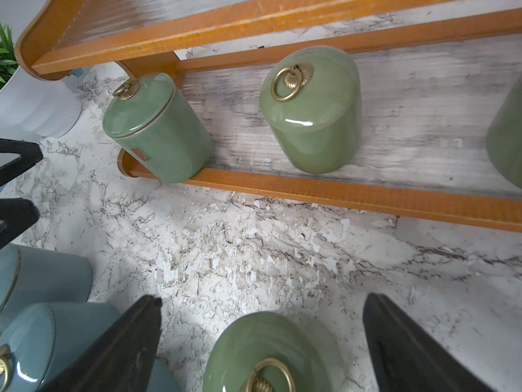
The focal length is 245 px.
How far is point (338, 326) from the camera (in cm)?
19.2
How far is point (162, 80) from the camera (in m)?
0.24
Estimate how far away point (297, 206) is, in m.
0.25
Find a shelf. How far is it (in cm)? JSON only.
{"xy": [358, 196], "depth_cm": 20.3}
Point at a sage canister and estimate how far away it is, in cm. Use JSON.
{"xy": [268, 348], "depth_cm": 12.0}
